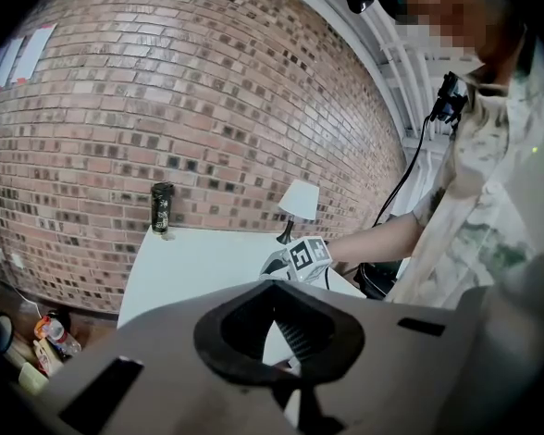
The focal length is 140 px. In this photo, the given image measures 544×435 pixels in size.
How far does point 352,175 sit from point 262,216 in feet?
3.014

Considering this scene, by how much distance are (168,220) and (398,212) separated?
3570mm

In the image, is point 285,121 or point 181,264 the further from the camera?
point 285,121

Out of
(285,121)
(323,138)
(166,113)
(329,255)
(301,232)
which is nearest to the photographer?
(329,255)

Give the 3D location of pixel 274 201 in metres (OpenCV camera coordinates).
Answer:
(0.013, -0.094, 0.802)

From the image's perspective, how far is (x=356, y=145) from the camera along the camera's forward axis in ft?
3.331

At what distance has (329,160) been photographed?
91.1cm

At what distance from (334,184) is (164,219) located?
3.655ft

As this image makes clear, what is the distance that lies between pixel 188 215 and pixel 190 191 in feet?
0.372

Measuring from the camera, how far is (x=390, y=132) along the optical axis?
1.328 m

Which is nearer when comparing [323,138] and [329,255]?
[329,255]

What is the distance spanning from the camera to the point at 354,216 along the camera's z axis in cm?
145.2

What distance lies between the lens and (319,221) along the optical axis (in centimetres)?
111.8

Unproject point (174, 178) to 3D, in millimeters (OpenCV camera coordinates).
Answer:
(-404, -162, 498)

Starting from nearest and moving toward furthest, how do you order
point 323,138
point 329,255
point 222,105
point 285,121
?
point 329,255, point 222,105, point 285,121, point 323,138

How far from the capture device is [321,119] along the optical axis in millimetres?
742

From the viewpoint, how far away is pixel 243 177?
2.148 ft

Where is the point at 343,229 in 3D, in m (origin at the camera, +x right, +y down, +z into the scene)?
(0.777, 0.127, 1.416)

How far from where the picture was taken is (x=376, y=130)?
1.112 m

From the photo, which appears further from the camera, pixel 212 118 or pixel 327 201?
pixel 327 201

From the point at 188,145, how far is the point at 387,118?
2058 mm

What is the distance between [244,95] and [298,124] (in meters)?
0.326

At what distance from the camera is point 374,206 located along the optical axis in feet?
5.701
